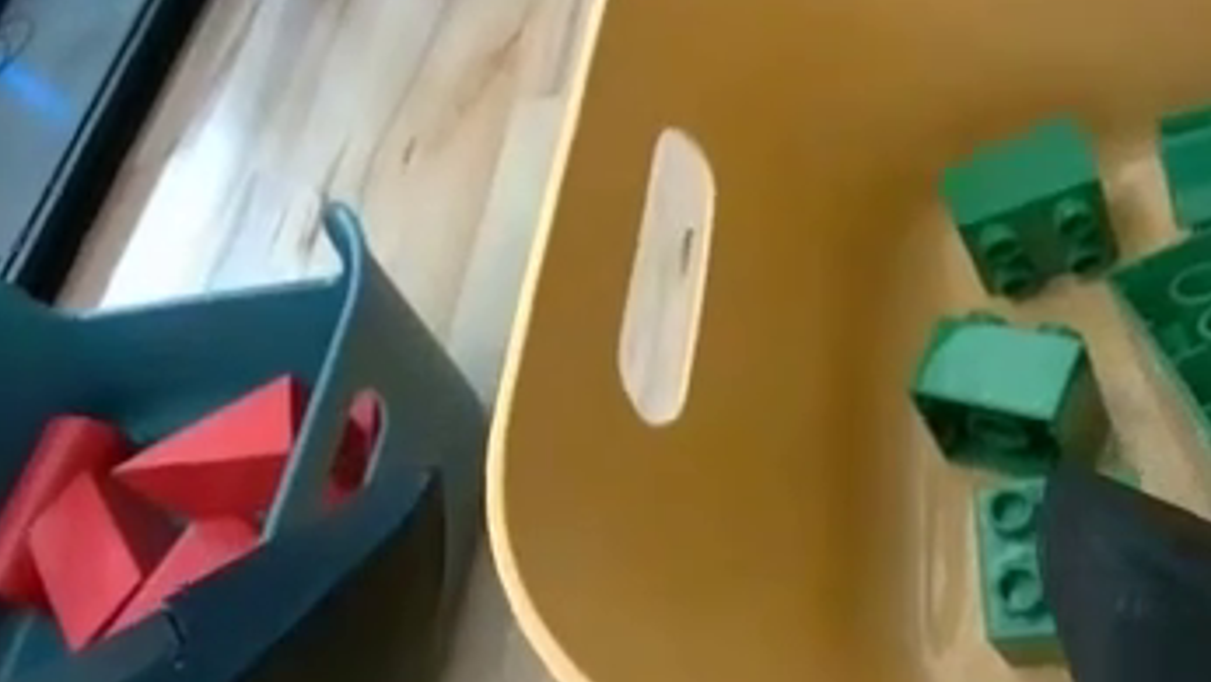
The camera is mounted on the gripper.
Does a rightward nudge carry the green block @ (1023,194) away from the centre or toward the centre of the image? Return JSON.
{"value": "away from the centre"}
If a marble started at the green block @ (1023,194) and rolled straight toward the left edge of the photo, would it cross the photo's centre line? Return JSON.
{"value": "yes"}
